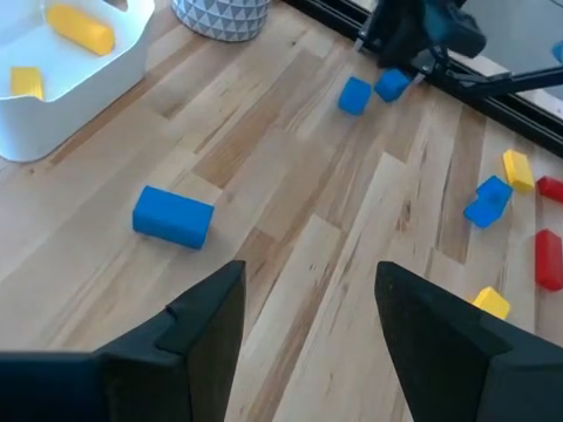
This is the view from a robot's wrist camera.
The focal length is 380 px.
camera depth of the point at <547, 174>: 0.567m
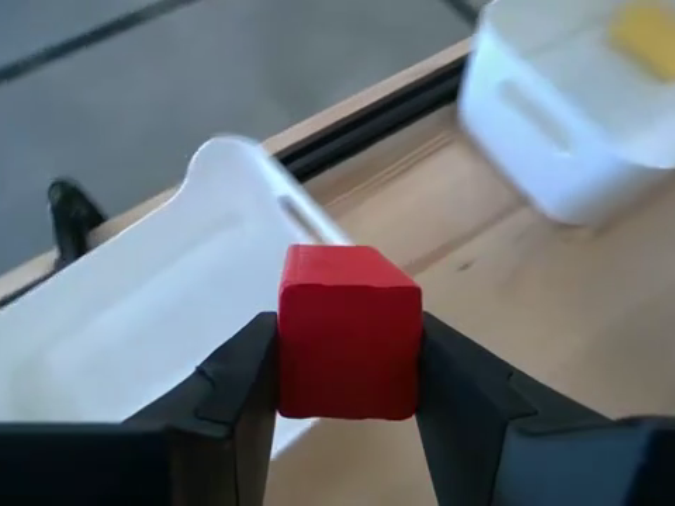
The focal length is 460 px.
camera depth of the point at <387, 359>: 0.093m
